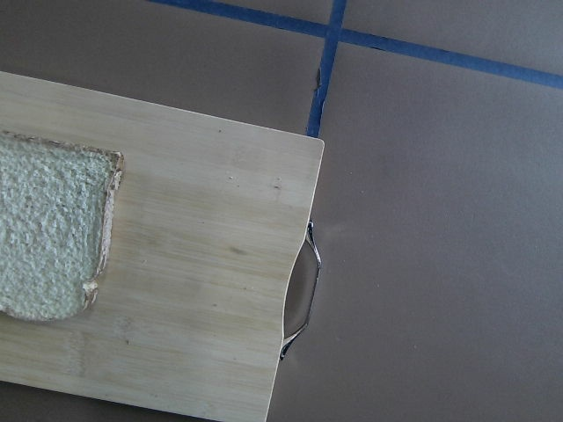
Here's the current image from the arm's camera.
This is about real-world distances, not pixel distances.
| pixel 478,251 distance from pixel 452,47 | 170 mm |
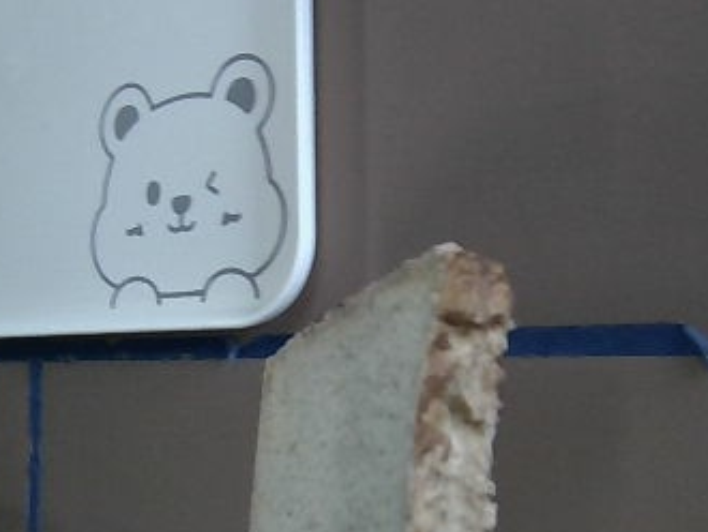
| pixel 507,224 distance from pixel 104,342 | 201 mm |
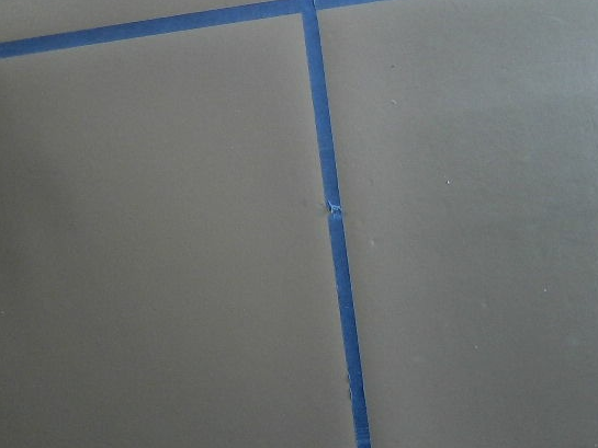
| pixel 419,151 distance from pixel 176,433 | 255 mm |
